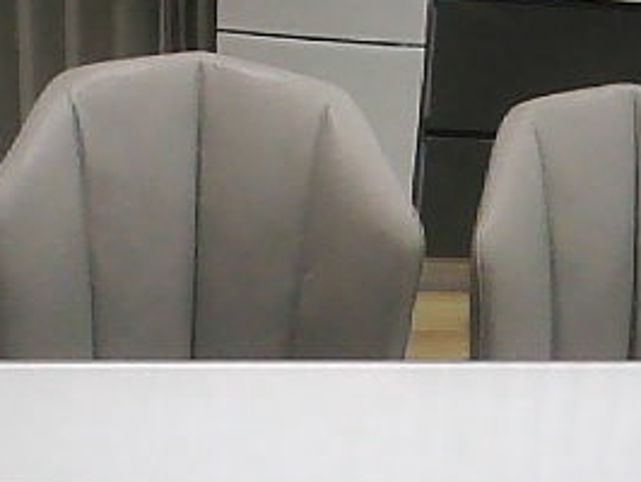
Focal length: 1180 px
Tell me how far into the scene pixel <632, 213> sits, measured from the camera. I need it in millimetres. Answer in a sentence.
The distance from the camera to pixel <632, 213> is 1411 millimetres.
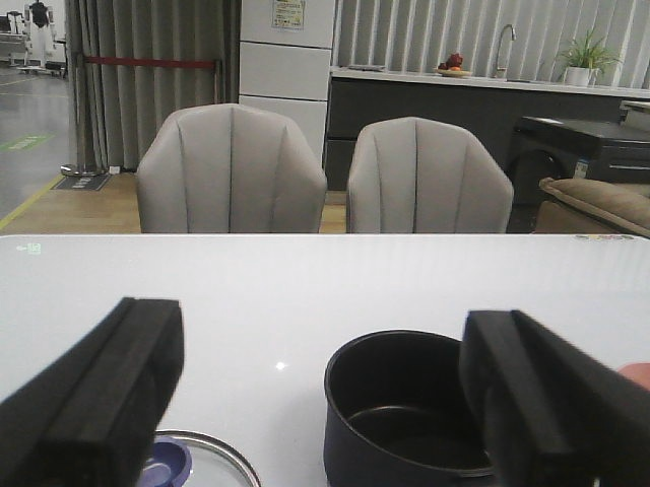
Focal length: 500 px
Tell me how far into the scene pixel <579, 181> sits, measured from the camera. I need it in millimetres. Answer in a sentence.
The distance from the camera to pixel <579, 181> is 1802 millimetres.
